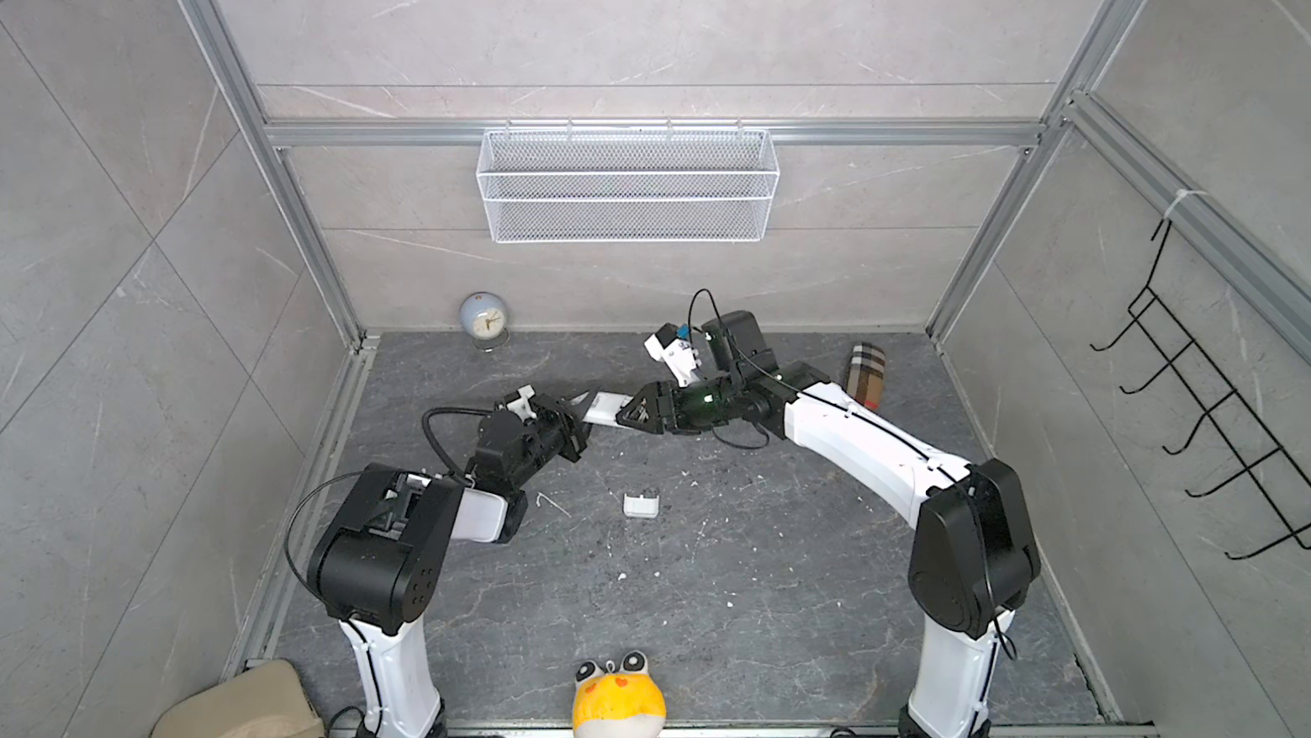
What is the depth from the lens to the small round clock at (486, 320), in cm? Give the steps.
Actual size ~ 11.9 cm
Opposite edges: (469, 294), (504, 347)
Size in the image = sqrt((504 - 469)**2 + (347 - 294)**2) = 64 px
Focal length ~ 610 px
Distance from the camera = focal length * actual size / size in the image = 610 * 11.9 / 64 = 113.4 cm
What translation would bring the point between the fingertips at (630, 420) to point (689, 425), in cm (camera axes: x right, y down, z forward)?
7.6, 0.3, -6.9
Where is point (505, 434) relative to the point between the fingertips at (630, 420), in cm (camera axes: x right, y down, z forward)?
-15.5, 1.1, -10.5
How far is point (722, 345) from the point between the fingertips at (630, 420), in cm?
19.5
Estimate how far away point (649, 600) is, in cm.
88.8
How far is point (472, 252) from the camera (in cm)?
112.2
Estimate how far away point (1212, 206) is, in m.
0.697
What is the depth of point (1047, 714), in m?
0.798
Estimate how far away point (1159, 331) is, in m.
0.782
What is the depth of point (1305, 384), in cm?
62.1
